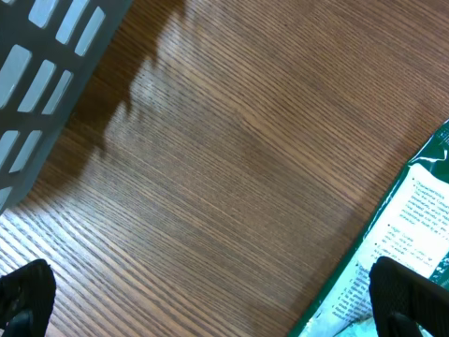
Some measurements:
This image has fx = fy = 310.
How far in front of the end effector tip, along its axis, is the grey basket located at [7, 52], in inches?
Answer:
2.4 in
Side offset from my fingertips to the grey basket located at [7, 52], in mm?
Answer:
left 84 mm
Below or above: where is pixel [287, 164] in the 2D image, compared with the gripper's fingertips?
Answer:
above
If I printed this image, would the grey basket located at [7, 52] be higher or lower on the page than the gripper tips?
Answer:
higher
